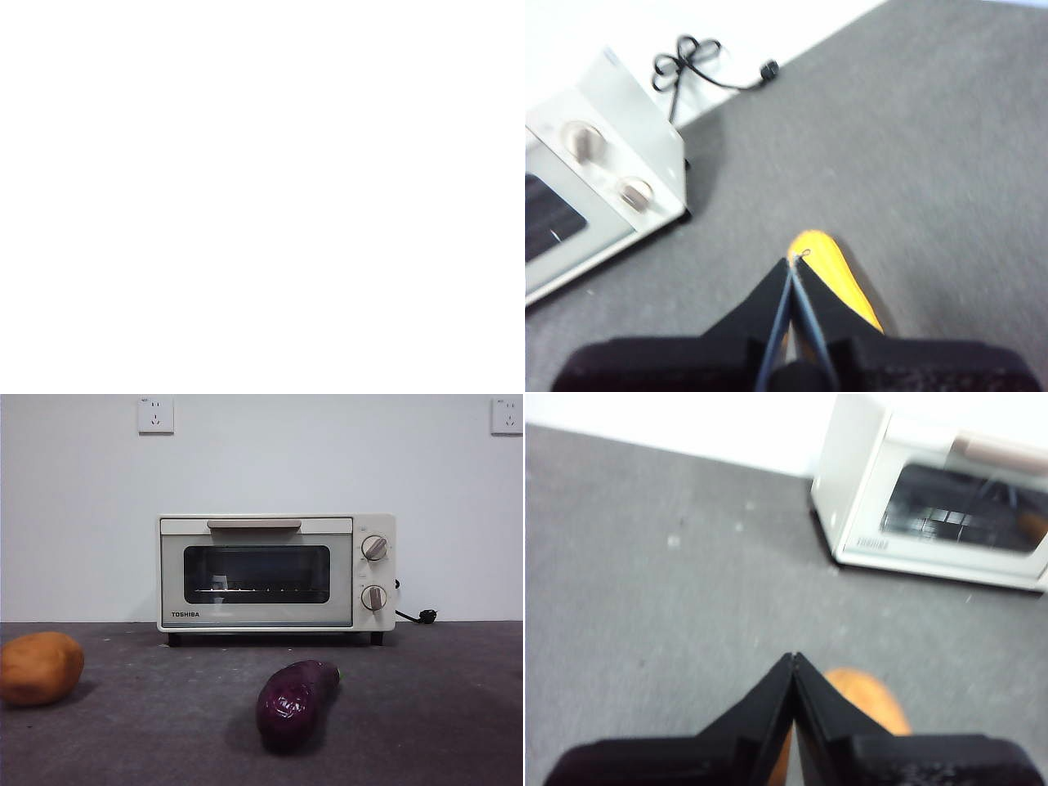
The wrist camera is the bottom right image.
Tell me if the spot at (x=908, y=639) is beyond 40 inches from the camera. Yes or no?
no
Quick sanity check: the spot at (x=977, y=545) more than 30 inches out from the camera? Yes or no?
no
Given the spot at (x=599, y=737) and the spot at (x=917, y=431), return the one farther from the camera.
the spot at (x=917, y=431)
